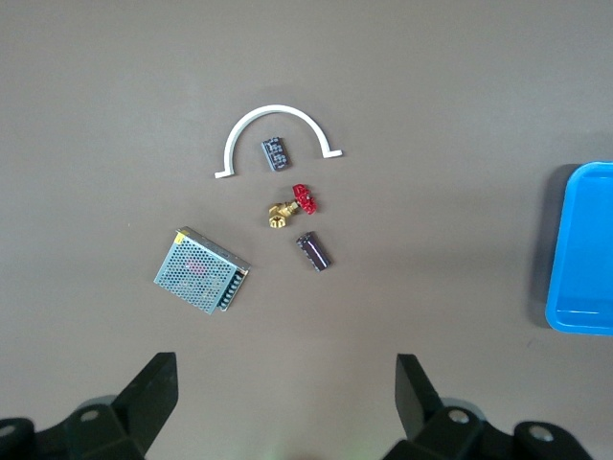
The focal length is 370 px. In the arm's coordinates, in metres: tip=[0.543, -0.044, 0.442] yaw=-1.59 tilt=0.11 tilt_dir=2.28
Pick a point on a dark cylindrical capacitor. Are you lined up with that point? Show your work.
Dark cylindrical capacitor: pixel (314, 251)
Where the gripper would land: (325, 228)
Offset right in the image ≈ -0.017 m
Offset up in the image ≈ -0.035 m
Image right, in the arm's axes = (cos(yaw), sin(yaw)) = (cos(-1.59), sin(-1.59)) = (-0.019, -1.000)
Image up, in the arm's axes = (-sin(yaw), cos(yaw)) = (1.000, -0.019)
Move = offset right · image right + offset up · image up = -0.017 · (-0.019, -1.000) + (-0.035) · (1.000, -0.019) = (-0.035, 0.018) m
Target = tip + move = (0.543, -0.044) + (-0.035, 0.018) = (0.508, -0.026) m
Distance to move = √((-0.035)² + 0.018²) = 0.039 m
Lined up (within 0.02 m)? 0.039 ≥ 0.02, so no
